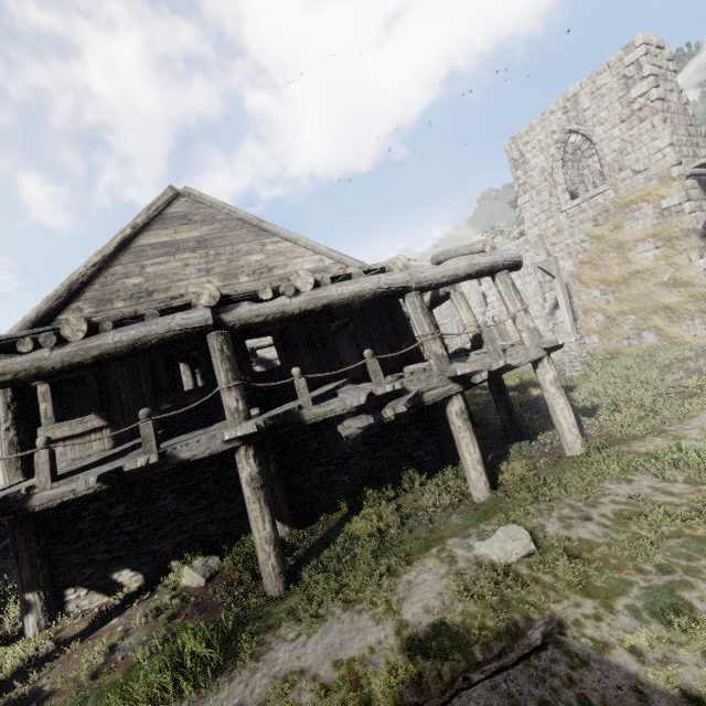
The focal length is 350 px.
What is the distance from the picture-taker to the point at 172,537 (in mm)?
7684

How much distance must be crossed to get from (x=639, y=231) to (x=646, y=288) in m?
2.26

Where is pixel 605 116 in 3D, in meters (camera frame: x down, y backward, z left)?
(-9.31, -13.89, -9.92)

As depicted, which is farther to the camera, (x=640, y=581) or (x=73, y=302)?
(x=73, y=302)

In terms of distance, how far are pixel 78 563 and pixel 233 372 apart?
5355 millimetres

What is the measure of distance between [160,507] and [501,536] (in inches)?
271

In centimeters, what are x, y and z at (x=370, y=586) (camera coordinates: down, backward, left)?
(346, -524, -25)

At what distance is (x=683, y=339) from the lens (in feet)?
43.8

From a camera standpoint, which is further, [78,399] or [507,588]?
[78,399]

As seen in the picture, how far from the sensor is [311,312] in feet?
23.6

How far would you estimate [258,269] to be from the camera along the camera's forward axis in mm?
9367

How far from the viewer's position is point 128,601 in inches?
273

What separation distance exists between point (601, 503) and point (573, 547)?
1.27 m

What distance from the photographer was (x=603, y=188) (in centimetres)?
1445

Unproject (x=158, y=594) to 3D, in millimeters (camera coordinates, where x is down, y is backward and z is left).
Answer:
(4822, -7062, 3895)

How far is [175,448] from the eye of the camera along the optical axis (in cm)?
591

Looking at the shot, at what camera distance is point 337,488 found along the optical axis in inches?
346

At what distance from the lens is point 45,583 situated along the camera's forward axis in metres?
6.98

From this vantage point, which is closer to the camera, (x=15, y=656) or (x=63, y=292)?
(x=15, y=656)

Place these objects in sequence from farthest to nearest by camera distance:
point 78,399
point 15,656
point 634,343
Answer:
point 634,343
point 78,399
point 15,656

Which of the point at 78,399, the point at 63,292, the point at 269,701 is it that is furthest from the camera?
the point at 78,399

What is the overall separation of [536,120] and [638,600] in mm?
18948

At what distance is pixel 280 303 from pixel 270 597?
5.19 meters
